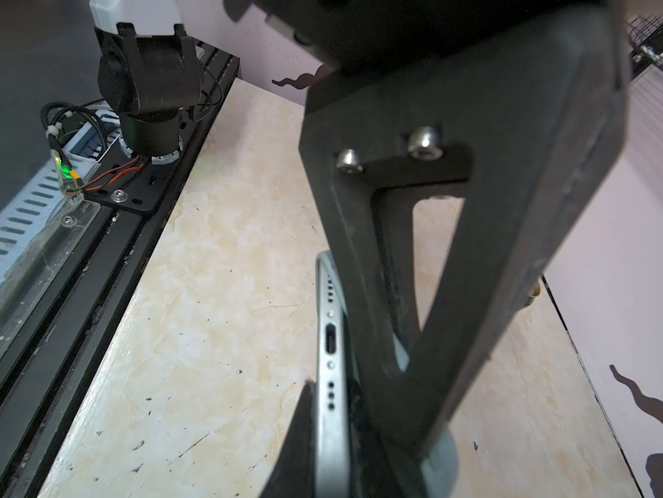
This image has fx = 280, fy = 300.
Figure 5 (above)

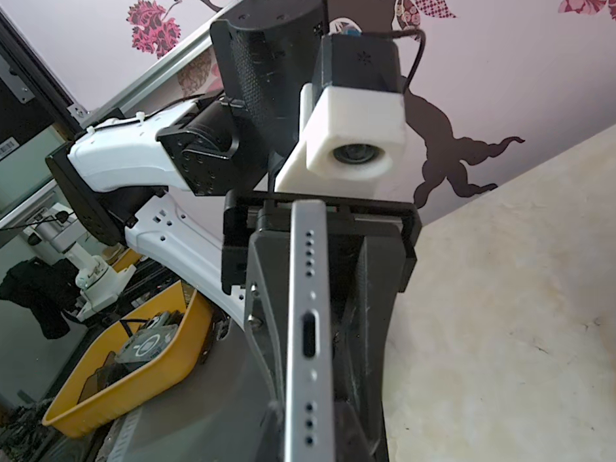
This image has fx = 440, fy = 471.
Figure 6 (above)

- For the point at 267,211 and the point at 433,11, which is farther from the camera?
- The point at 433,11
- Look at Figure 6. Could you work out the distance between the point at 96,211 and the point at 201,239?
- About 4.5 in
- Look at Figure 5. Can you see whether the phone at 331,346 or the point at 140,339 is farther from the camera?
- The point at 140,339
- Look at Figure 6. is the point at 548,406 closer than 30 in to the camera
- Yes
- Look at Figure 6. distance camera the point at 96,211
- About 18.8 in
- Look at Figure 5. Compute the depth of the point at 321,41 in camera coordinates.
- About 2.3 in
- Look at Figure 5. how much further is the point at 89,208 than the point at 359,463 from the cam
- About 9.4 in
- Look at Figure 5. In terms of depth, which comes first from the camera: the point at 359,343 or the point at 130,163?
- The point at 359,343
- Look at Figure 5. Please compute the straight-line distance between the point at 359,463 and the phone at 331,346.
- About 1.0 in
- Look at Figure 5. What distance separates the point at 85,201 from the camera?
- About 11.9 in
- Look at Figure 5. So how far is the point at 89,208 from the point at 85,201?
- About 0.4 in
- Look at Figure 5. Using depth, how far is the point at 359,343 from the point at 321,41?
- About 2.6 in
